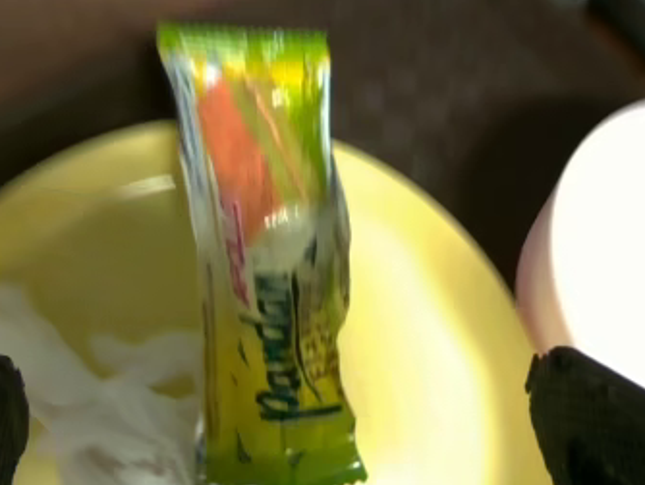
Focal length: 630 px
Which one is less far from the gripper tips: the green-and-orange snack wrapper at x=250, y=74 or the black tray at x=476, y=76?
The green-and-orange snack wrapper.
